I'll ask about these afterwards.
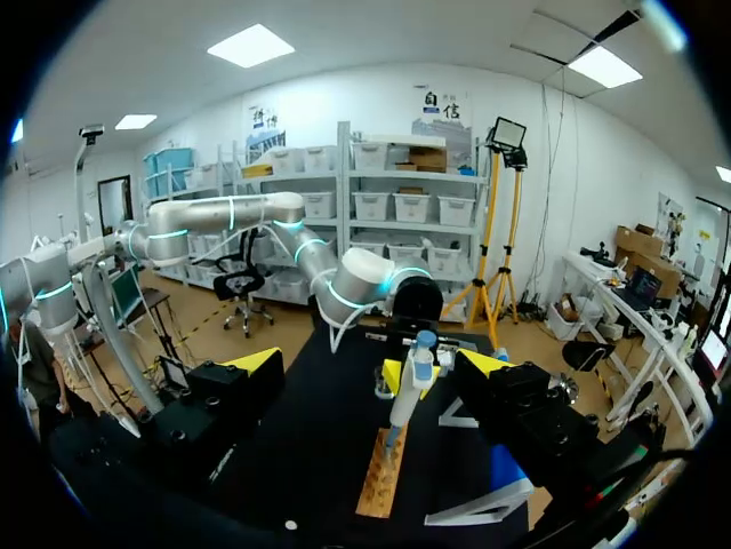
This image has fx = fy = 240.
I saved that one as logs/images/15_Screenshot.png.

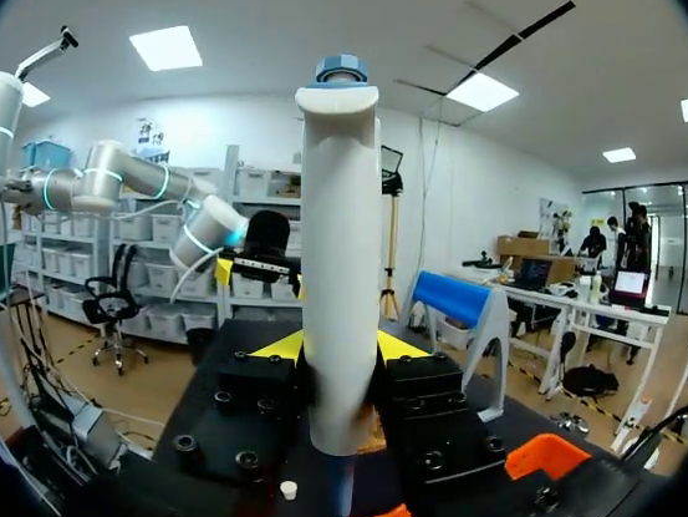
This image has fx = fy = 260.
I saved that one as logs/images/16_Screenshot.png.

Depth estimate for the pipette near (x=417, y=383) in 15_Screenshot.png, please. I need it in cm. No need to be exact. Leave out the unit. 19
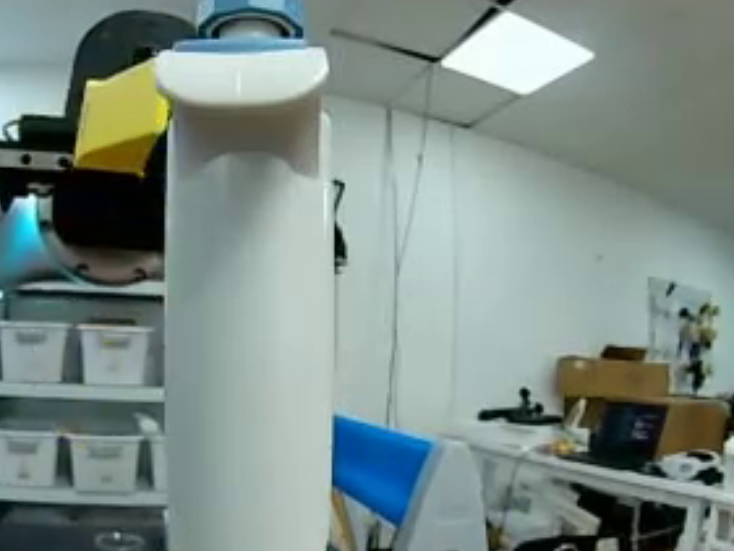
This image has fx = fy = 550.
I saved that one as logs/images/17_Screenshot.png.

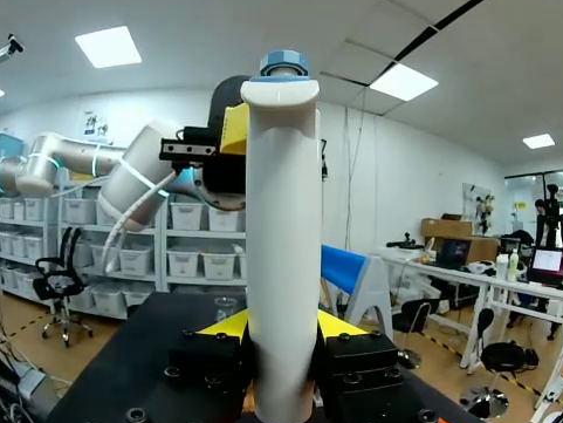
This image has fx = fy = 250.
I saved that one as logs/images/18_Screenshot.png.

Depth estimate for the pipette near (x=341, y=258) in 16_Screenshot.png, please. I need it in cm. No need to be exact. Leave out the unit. 8
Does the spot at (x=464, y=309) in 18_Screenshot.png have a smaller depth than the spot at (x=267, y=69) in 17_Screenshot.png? no
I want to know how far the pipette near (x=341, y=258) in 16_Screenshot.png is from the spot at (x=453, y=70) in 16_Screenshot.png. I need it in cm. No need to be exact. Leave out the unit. 257
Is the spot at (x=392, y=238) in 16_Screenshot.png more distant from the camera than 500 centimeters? no
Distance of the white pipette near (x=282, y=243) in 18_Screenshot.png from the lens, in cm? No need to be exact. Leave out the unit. 8
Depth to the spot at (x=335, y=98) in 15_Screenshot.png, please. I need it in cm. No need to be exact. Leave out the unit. 208
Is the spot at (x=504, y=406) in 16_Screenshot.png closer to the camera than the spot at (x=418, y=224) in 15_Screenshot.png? yes
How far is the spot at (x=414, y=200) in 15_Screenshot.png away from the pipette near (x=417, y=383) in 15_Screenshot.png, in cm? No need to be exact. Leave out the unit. 176
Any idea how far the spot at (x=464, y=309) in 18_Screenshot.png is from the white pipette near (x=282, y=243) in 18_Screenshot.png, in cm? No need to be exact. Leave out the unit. 354
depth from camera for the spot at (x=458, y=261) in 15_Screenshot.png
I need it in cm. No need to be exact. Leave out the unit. 223
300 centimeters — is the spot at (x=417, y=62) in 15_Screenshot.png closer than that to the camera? yes
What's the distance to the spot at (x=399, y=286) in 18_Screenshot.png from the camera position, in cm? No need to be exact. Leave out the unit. 289
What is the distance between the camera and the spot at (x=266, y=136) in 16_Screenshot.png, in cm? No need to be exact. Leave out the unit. 243
